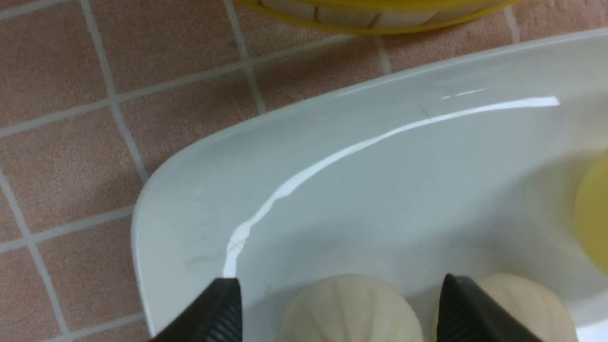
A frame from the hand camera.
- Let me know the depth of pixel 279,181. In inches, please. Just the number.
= 7.3
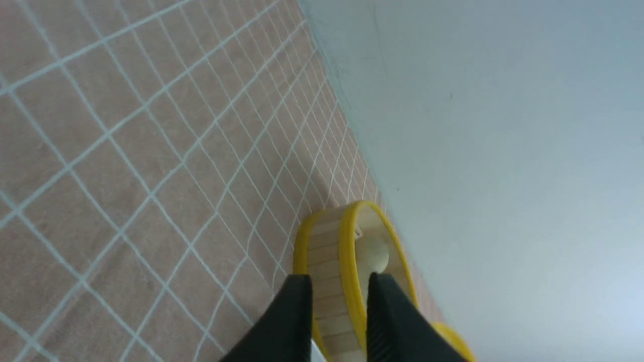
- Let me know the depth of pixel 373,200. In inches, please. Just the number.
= 33.1
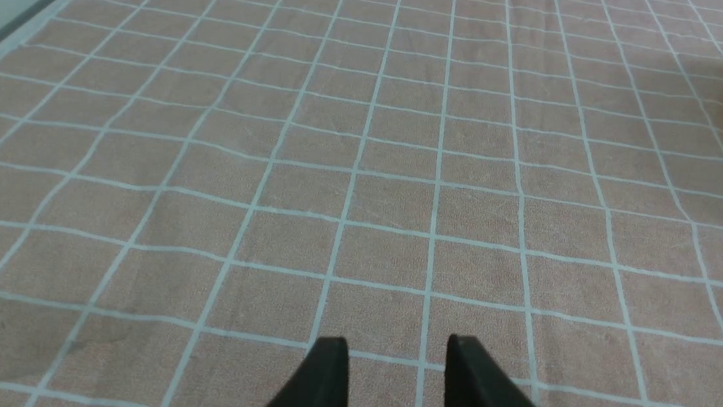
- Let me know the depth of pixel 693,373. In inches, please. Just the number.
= 10.1
